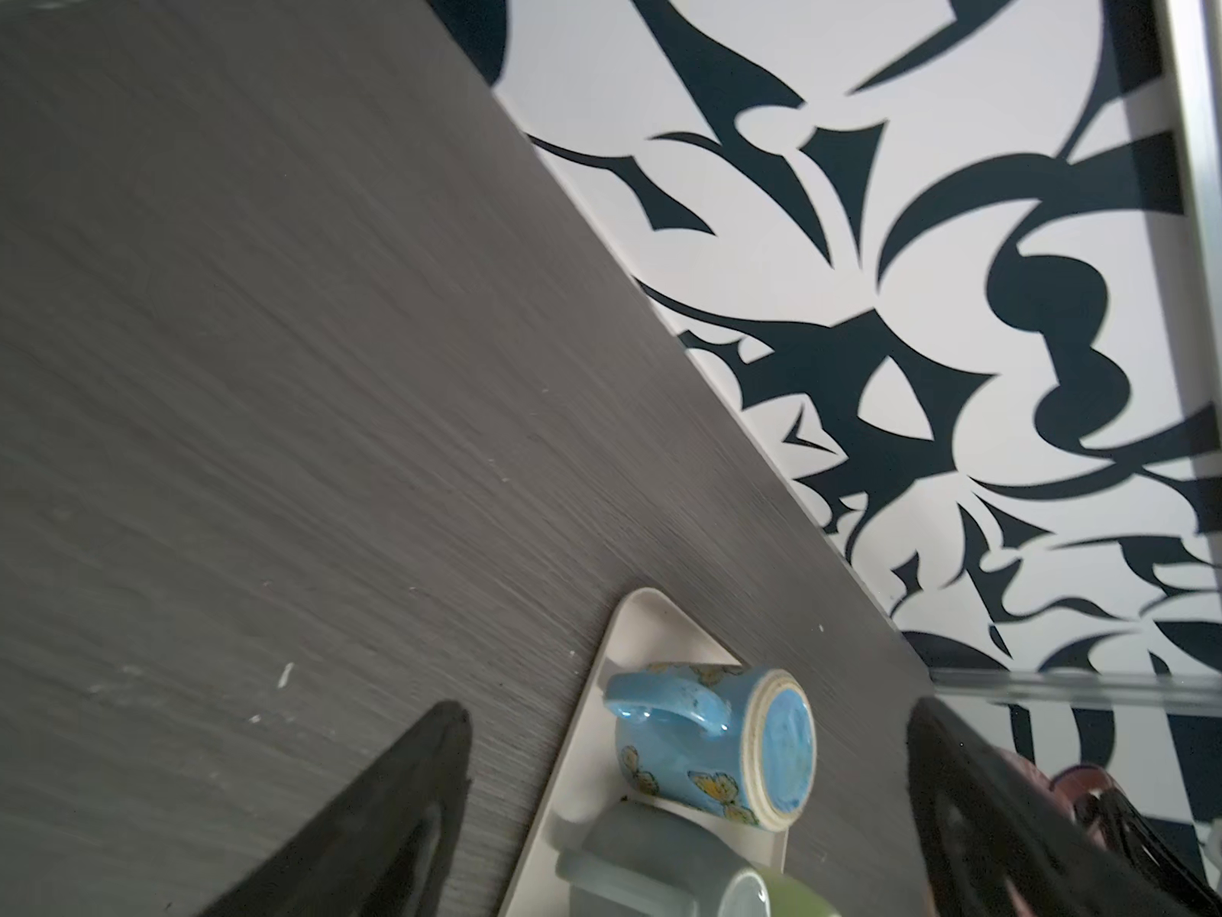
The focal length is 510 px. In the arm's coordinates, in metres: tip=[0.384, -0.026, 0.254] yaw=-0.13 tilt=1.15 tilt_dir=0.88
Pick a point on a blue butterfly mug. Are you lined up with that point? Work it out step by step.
Blue butterfly mug: at (712, 730)
Spot straight below the gripper: (290, 705)
Error right in the image ≈ 0.189 m
Error up in the image ≈ -0.016 m
Image right, in the arm's axes = (cos(yaw), sin(yaw)) = (cos(-0.13), sin(-0.13)) = (0.992, -0.130)
Image up, in the arm's axes = (-sin(yaw), cos(yaw)) = (0.130, 0.992)
Move = error right × image right + error up × image up = 0.189 × (0.992, -0.130) + (-0.016) × (0.130, 0.992) = (0.185, -0.040) m
Target = tip + move = (0.384, -0.026) + (0.185, -0.040) = (0.569, -0.066) m
Length of the move = √(0.185² + (-0.040)²) = 0.189 m
Lined up (within 0.02 m)? 0.189 ≥ 0.02, so no
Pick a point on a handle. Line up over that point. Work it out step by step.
Handle: at (641, 692)
Spot straight below the gripper: (290, 705)
Error right in the image ≈ 0.161 m
Error up in the image ≈ 0.004 m
Image right, in the arm's axes = (cos(yaw), sin(yaw)) = (cos(-0.13), sin(-0.13)) = (0.992, -0.130)
Image up, in the arm's axes = (-sin(yaw), cos(yaw)) = (0.130, 0.992)
Move = error right × image right + error up × image up = 0.161 × (0.992, -0.130) + 0.004 × (0.130, 0.992) = (0.160, -0.017) m
Target = tip + move = (0.384, -0.026) + (0.160, -0.017) = (0.544, -0.043) m
Length of the move = √(0.160² + (-0.017)²) = 0.161 m
Lined up before the move (within 0.02 m)? 0.161 ≥ 0.02, so no
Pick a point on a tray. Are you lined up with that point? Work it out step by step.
Tray: at (651, 632)
Spot straight below the gripper: (290, 705)
Error right in the image ≈ 0.228 m
Error up in the image ≈ 0.043 m
Image right, in the arm's axes = (cos(yaw), sin(yaw)) = (cos(-0.13), sin(-0.13)) = (0.992, -0.130)
Image up, in the arm's axes = (-sin(yaw), cos(yaw)) = (0.130, 0.992)
Move = error right × image right + error up × image up = 0.228 × (0.992, -0.130) + 0.043 × (0.130, 0.992) = (0.232, 0.013) m
Target = tip + move = (0.384, -0.026) + (0.232, 0.013) = (0.616, -0.013) m
Length of the move = √(0.232² + 0.013²) = 0.232 m
Lined up (within 0.02 m)? 0.232 ≥ 0.02, so no
